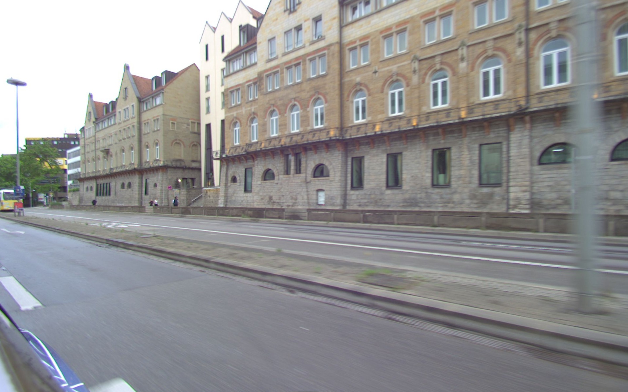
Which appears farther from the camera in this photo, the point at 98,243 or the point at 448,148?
the point at 448,148

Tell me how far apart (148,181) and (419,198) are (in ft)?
131

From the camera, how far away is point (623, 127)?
14492 millimetres

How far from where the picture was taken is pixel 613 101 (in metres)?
14.2

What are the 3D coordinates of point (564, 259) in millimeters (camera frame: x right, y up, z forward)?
(6368, -1575, 8134)

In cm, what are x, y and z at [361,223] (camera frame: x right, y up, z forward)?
(301, -163, 1876)

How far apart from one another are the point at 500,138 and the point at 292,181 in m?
15.0

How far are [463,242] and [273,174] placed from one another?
61.8 feet

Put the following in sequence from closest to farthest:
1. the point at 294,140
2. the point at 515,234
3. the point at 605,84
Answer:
the point at 605,84 < the point at 515,234 < the point at 294,140

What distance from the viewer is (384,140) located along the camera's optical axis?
2225cm

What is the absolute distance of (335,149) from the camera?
79.8 ft

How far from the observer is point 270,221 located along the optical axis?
76.4ft

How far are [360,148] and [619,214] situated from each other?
14116 mm

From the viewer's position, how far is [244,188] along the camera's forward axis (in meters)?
32.3

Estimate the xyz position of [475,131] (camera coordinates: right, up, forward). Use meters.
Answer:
(9.41, 3.48, 18.49)

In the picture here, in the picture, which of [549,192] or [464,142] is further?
[464,142]

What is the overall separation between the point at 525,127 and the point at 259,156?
2049 cm

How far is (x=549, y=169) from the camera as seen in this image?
1609 centimetres

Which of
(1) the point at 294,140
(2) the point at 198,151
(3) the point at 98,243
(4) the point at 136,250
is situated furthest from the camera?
(2) the point at 198,151

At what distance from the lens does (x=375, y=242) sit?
12117 mm

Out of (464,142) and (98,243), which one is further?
(464,142)

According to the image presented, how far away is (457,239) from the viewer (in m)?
12.7

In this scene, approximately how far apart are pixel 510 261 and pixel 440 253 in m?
1.82
